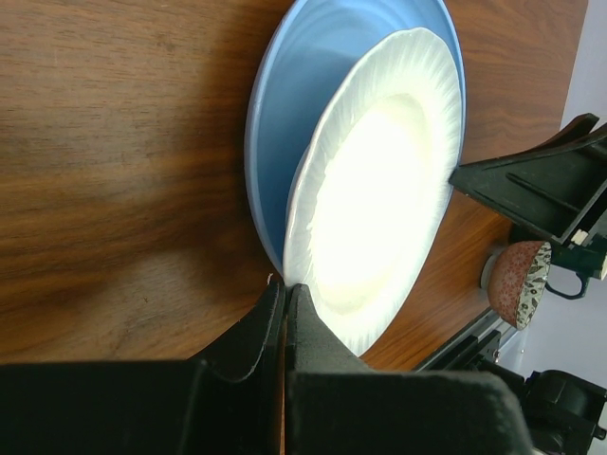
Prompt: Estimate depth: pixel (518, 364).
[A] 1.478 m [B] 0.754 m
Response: B

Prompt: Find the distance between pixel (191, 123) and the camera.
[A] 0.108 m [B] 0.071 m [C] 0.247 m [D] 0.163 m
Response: D

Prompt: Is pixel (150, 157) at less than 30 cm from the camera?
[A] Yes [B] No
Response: A

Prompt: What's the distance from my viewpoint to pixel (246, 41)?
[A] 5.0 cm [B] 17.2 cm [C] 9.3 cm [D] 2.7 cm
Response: B

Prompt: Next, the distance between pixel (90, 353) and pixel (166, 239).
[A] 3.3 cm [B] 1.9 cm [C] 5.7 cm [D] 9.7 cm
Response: C

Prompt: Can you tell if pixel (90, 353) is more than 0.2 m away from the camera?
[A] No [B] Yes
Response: A

